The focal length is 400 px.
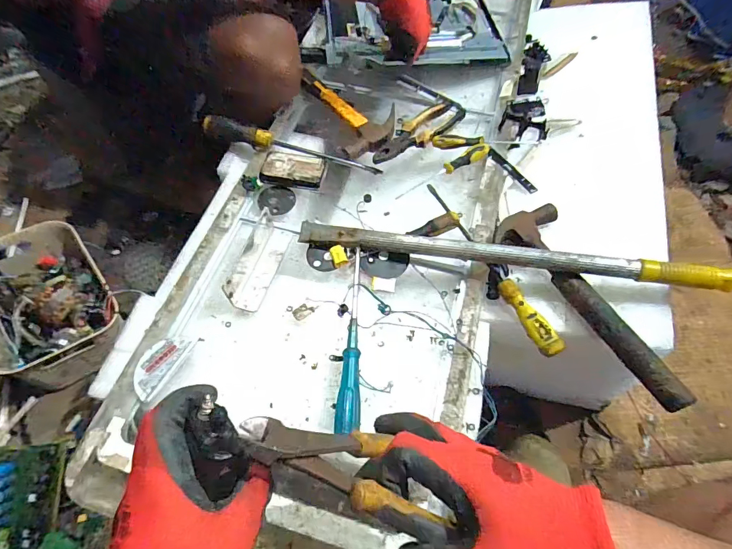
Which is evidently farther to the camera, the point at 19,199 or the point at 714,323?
the point at 19,199

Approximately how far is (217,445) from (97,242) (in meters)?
0.871

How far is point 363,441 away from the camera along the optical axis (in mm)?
294

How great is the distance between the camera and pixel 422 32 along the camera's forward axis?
2.230 feet

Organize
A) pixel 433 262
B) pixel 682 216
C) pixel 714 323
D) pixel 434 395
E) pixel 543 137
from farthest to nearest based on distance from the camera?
1. pixel 682 216
2. pixel 714 323
3. pixel 543 137
4. pixel 433 262
5. pixel 434 395

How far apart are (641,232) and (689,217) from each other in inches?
22.09

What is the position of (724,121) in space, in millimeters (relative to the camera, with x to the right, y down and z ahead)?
(927, -395, 1046)

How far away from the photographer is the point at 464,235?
588 millimetres

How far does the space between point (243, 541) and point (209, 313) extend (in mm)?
323

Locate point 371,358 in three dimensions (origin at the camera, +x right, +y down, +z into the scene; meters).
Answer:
(0.006, 0.103, 0.497)

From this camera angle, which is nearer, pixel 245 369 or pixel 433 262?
pixel 245 369

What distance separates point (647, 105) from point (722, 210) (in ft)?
1.941

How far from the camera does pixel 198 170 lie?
37.36 inches

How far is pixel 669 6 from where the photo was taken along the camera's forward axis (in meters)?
1.330

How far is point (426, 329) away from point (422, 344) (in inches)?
0.76

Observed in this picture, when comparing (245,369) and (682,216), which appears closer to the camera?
(245,369)

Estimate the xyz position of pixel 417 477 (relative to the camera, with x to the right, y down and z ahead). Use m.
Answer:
(0.031, 0.123, 0.245)

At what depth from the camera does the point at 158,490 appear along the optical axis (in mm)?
240

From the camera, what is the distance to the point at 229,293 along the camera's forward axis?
1.637ft

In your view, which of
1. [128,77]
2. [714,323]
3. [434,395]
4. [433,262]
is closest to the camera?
[434,395]

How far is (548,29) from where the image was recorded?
2.756ft

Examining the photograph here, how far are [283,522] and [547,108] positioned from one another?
0.758 m

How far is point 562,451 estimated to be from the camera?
2.271 feet
